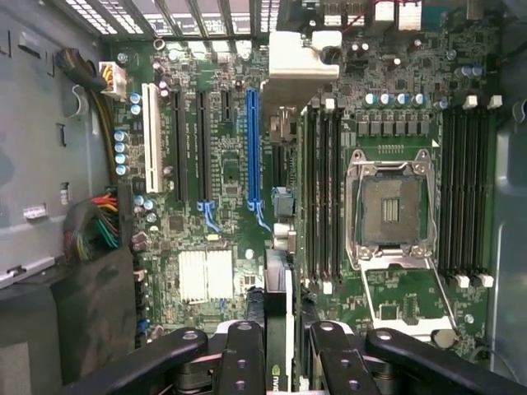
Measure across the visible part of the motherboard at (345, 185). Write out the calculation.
Physical span ≈ 30.6 cm
Edges: (132, 188), (492, 183)
Apparent span = √((492 - 132)² + (188 - 183)²) = 360 px
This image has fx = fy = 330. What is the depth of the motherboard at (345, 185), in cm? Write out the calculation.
Distance from the camera = focal length × physical span / apparent span = 330 × 30.6 / 360 = 28.1 cm
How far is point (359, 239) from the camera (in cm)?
27.8
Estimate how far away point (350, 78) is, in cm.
26.6
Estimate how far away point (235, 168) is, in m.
0.273
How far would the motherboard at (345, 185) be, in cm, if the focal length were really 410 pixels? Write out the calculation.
Distance from the camera = focal length × physical span / apparent span = 410 × 30.6 / 360 = 34.9 cm
